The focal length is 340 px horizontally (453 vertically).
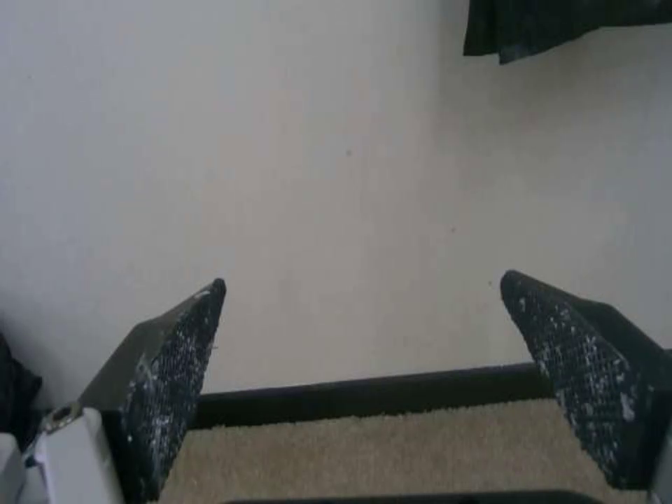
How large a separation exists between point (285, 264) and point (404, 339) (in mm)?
198

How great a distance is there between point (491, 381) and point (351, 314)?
9.52 inches

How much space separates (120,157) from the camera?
40.7 centimetres

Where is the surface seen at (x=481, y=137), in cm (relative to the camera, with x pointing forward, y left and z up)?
(41.3, -17.6, 10.7)

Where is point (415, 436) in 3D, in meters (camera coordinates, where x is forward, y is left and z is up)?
(0.524, -0.122, -0.209)

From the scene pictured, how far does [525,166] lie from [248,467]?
0.492 m

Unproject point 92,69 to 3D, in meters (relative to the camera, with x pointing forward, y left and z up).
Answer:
(0.372, 0.268, 0.153)

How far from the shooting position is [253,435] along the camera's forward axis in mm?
544

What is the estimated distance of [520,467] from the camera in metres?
0.475

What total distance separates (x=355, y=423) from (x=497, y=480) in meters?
0.209

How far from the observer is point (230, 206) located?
430mm

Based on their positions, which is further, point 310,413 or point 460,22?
point 310,413

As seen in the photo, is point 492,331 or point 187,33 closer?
point 187,33

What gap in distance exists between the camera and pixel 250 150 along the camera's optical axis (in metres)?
0.405

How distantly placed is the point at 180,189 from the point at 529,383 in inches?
21.70

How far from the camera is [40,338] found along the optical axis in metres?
0.500

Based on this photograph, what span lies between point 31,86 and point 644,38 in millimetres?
683

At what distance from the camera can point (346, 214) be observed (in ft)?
1.434

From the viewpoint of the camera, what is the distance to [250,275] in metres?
0.466

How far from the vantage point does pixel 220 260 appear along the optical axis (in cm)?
45.7

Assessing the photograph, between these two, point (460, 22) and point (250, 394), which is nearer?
point (460, 22)
